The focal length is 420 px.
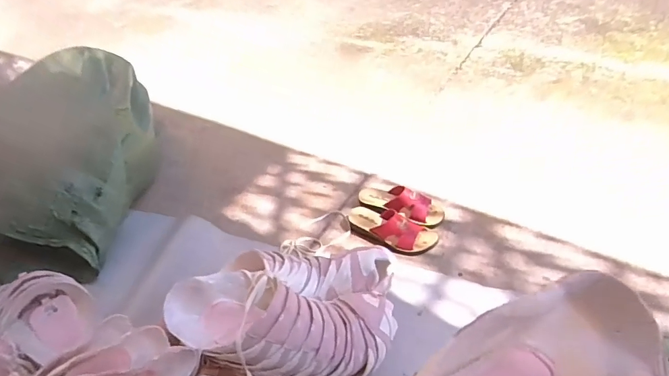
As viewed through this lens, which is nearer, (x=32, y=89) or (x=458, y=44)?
(x=32, y=89)

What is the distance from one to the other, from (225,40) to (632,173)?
187.4 cm

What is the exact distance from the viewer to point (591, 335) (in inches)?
11.73

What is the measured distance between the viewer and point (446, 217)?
107.0 centimetres

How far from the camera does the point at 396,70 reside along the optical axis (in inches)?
68.26

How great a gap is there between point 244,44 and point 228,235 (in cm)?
135.6

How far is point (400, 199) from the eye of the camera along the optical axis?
1.06 metres

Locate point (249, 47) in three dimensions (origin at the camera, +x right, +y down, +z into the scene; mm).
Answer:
(-430, -708, 2105)

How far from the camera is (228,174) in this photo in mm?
1317

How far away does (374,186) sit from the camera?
1.17m

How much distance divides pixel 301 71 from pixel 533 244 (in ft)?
4.33

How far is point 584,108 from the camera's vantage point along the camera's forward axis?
1.41m

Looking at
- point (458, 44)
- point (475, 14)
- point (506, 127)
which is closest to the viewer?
point (506, 127)

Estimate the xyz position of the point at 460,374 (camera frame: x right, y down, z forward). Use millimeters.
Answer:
(93, 137, 308)

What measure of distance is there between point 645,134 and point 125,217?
156.6cm

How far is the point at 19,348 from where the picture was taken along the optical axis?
830 millimetres

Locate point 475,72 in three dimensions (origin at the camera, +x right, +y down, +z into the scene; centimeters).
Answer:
(55.0, -45.0, 162.5)

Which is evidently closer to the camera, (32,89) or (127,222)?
(127,222)

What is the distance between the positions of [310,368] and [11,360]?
57.8cm

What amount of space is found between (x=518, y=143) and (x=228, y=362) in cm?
133.6

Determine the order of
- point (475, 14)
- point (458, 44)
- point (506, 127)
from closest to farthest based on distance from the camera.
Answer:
point (506, 127) → point (458, 44) → point (475, 14)

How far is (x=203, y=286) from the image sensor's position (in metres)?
0.72

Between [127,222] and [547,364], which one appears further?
[127,222]
